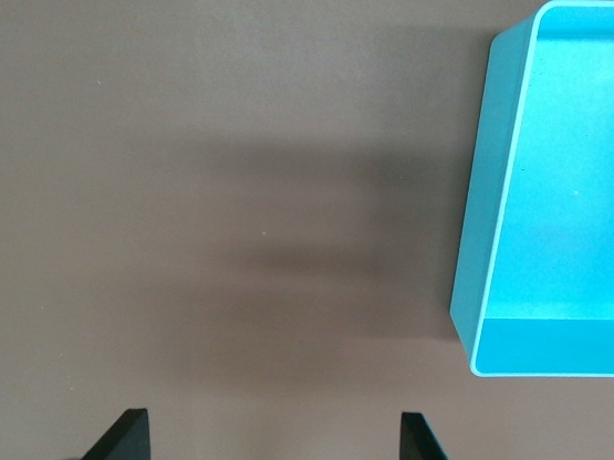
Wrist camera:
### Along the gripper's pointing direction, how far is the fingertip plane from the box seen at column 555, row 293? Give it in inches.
12.8 inches

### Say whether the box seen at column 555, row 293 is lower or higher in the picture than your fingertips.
higher

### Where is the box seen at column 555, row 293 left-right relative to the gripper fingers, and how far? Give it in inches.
right by 11.8 inches

